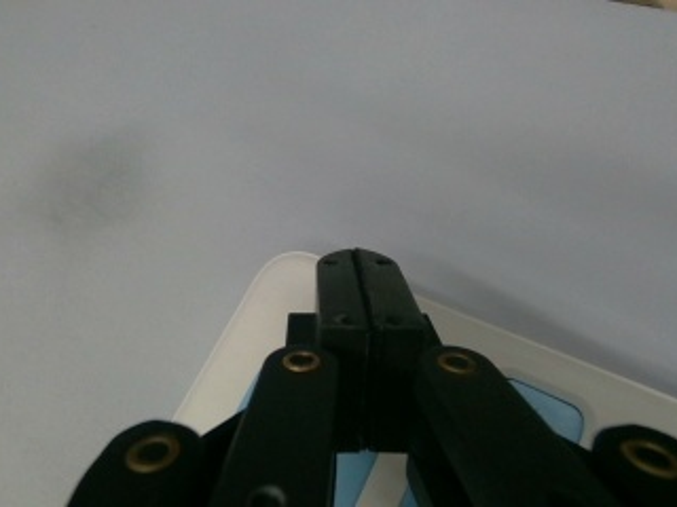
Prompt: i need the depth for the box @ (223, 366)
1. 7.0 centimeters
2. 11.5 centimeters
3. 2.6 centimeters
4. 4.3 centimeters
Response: 2

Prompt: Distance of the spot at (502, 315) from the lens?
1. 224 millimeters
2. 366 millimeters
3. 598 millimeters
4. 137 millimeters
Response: 4

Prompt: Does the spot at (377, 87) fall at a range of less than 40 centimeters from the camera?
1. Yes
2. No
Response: 1

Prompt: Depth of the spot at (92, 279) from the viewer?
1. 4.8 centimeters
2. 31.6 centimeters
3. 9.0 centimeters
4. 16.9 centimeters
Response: 4

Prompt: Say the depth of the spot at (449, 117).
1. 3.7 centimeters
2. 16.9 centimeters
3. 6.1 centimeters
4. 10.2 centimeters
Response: 2

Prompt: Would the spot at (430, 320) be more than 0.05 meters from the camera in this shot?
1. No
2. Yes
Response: 2

